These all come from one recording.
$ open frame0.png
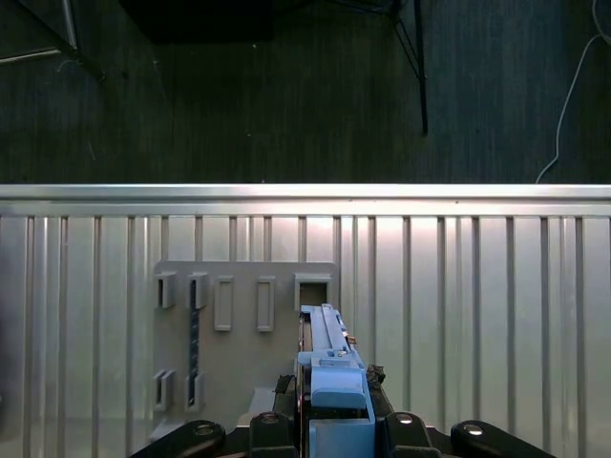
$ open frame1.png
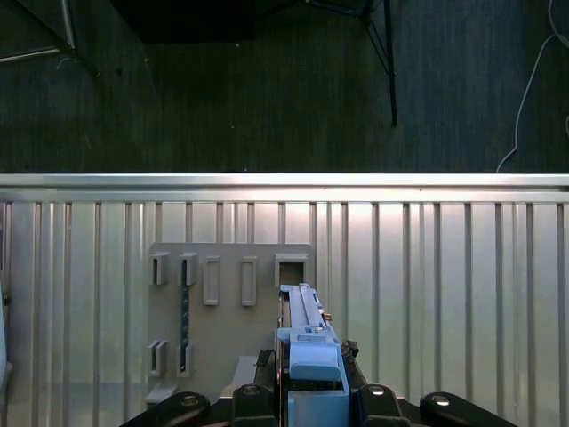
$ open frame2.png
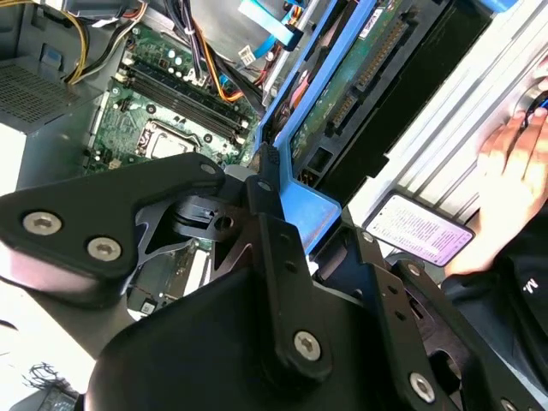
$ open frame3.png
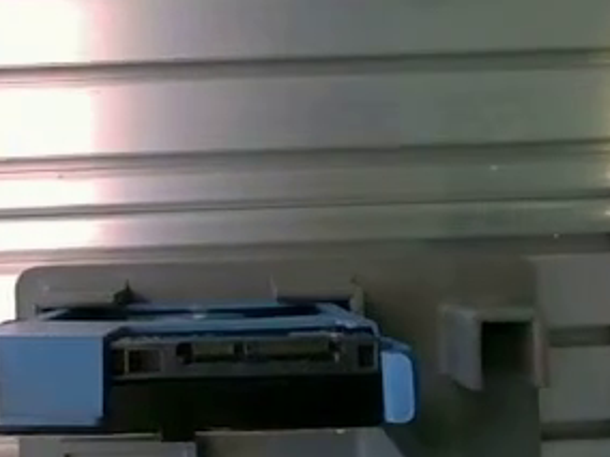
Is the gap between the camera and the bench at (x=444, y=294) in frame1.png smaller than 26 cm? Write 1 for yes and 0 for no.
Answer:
0
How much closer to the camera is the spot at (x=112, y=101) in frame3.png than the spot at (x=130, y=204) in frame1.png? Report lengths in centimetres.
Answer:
9.5 cm
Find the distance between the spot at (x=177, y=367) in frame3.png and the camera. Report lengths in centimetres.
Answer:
20.7 cm
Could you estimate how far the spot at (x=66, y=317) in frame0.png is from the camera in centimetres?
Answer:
43.2 cm
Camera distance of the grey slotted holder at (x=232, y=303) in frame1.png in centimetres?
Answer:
43.6 cm
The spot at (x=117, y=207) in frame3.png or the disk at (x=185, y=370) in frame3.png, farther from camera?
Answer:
The spot at (x=117, y=207) in frame3.png
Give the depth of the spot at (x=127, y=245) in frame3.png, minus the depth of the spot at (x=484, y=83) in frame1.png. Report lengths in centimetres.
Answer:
-92.3 cm
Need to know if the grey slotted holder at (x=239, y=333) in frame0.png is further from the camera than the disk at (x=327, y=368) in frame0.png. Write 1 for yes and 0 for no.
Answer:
1
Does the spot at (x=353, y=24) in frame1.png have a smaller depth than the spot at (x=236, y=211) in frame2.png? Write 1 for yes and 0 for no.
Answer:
0
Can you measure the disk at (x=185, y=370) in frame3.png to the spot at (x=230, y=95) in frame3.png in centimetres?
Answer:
18.1 cm
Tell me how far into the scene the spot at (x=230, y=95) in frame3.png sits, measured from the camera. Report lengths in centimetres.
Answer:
36.3 cm
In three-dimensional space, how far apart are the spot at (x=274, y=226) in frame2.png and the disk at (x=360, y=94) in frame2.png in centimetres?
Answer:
6.0 cm
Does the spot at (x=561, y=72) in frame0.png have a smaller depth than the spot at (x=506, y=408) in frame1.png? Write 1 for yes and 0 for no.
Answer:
0
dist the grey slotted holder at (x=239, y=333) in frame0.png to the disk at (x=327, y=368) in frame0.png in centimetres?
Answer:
30.4 cm
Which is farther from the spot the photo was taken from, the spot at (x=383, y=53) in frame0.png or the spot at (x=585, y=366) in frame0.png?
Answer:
The spot at (x=383, y=53) in frame0.png
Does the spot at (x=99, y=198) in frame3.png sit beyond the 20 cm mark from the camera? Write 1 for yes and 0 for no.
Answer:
1
